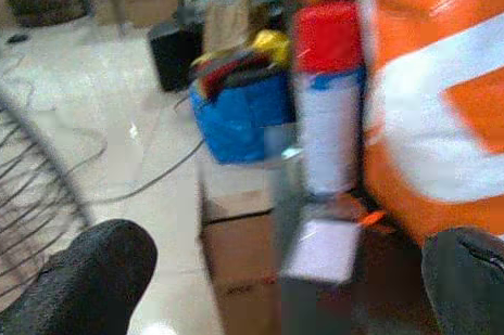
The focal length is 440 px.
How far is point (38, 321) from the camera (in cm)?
6.3
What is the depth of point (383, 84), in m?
0.327
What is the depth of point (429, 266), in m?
0.098
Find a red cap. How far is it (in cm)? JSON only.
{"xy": [327, 25], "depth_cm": 36.7}
